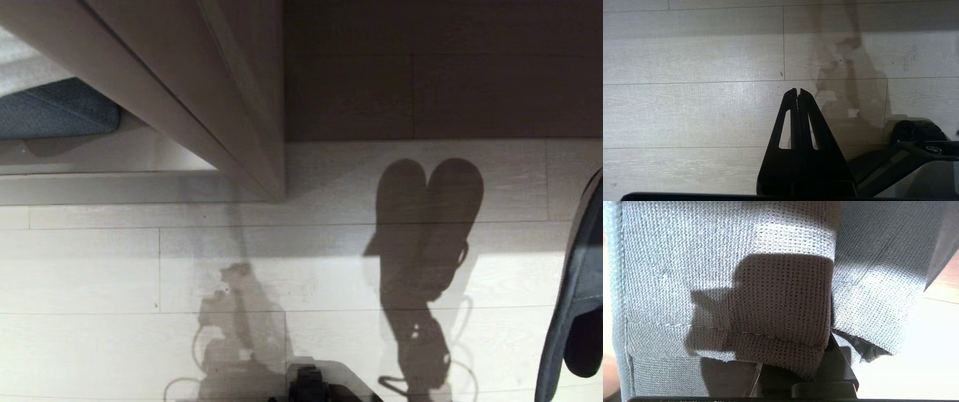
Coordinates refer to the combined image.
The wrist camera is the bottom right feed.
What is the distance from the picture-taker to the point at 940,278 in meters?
0.40

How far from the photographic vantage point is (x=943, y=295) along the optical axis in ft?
1.33

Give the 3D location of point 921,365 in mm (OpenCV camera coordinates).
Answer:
(335, 151, 425)

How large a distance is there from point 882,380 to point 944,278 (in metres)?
0.28

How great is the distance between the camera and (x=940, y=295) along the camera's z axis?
406 mm

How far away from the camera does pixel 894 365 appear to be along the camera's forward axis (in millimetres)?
432

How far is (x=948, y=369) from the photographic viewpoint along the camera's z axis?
42.1 cm

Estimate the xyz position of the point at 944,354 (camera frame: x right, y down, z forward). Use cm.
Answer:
(38.1, 12.3, 41.8)

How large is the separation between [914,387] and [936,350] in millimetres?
102

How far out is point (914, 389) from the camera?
0.43 meters

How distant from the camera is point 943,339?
415 millimetres

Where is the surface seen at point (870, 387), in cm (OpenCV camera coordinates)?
(22.0, 21.2, 44.2)

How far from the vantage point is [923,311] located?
1.357 ft

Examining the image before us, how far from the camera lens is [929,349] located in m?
0.42

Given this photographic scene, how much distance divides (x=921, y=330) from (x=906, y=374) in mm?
113
